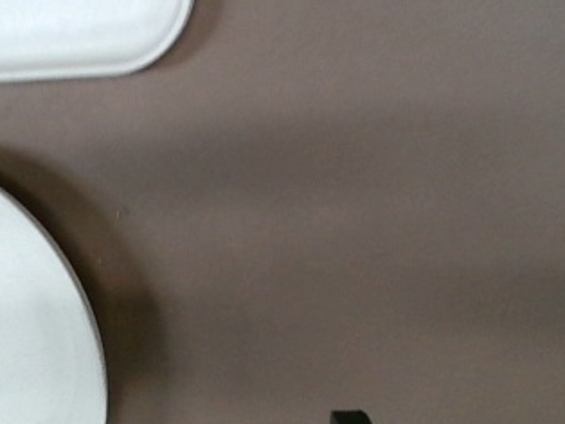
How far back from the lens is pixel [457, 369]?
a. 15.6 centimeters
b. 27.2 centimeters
b
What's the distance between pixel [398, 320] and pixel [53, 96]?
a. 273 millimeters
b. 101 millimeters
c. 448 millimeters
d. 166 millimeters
d
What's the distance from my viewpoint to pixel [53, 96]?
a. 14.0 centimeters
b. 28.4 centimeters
b
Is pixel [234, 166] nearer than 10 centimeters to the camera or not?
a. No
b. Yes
a
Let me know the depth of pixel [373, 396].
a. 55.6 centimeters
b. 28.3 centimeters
b
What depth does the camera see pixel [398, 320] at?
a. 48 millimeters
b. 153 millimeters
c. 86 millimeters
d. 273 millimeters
d
